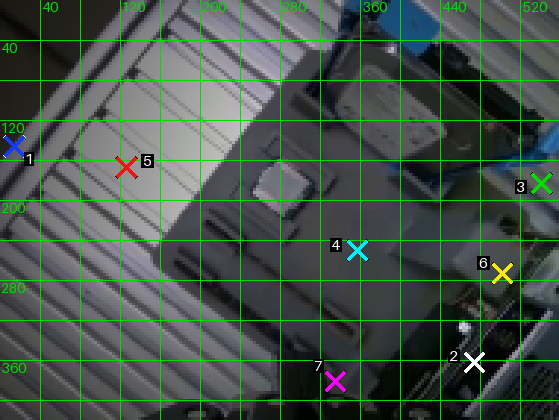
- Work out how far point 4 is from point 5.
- 18.7 cm
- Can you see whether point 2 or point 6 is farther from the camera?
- Point 2
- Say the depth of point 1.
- 35.9 cm
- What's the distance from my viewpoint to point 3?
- 38.8 cm
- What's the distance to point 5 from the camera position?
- 36.9 cm
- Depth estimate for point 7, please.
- 37.1 cm
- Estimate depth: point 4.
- 37.2 cm
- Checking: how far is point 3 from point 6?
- 18.5 cm
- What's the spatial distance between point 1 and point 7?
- 30.1 cm
